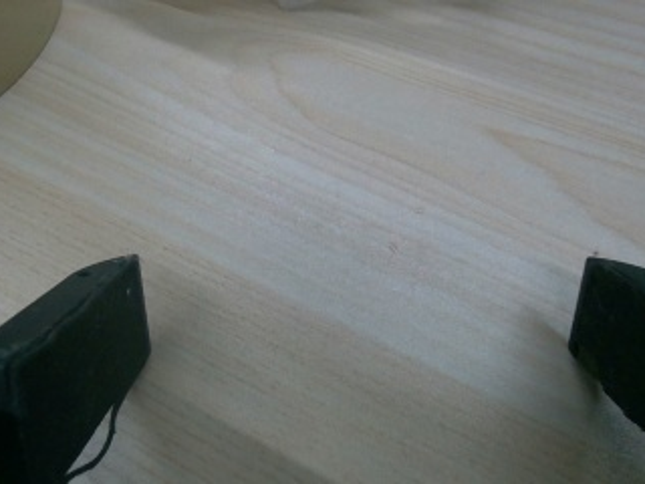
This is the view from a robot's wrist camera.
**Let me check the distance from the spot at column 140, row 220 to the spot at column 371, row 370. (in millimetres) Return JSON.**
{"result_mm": 68}

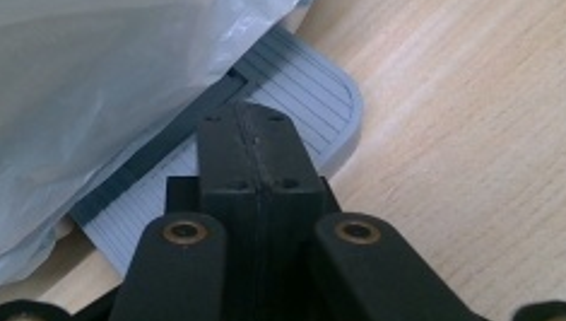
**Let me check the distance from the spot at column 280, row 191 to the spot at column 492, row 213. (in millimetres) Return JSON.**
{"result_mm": 59}

